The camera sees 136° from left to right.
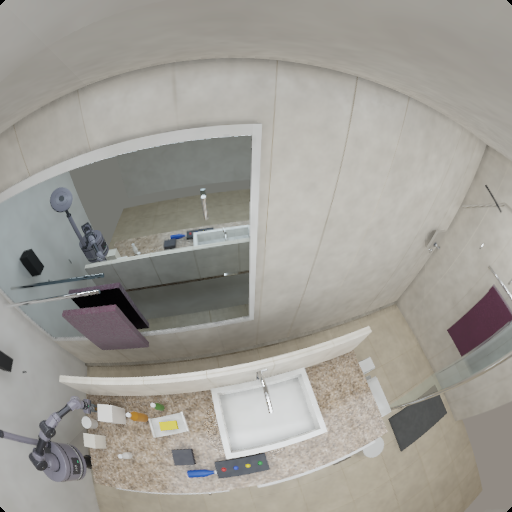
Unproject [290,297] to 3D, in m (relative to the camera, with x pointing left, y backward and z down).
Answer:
(-0.300, -1.839, 0.361)

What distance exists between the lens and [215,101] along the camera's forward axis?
68.4 centimetres

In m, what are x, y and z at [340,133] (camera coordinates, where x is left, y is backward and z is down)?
(-0.417, -0.891, -0.604)

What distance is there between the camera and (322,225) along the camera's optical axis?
131.4 centimetres

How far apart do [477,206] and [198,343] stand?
3192 millimetres

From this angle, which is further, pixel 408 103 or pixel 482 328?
pixel 482 328

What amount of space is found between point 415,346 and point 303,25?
358.6 cm

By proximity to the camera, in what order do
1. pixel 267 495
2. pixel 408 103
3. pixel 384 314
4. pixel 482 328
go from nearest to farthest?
pixel 408 103 < pixel 267 495 < pixel 482 328 < pixel 384 314

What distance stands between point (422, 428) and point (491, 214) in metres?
2.632

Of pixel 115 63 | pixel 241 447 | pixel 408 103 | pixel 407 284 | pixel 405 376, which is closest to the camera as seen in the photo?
pixel 115 63

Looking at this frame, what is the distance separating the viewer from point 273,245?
4.372 ft

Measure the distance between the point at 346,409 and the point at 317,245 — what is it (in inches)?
49.51

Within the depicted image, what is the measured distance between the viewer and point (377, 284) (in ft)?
7.217

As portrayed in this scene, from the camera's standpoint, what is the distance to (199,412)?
47.74 inches

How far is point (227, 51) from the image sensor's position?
0.436 meters

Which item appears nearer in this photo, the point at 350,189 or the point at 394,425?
the point at 350,189

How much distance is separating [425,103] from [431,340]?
115.12 inches

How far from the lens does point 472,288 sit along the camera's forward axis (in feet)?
5.088

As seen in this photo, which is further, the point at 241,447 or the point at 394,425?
the point at 394,425

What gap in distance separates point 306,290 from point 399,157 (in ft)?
4.230

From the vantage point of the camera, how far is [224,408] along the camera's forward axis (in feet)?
4.072

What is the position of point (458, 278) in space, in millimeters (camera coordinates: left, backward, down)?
(-2408, -1755, 268)

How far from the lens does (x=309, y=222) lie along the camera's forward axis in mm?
1269
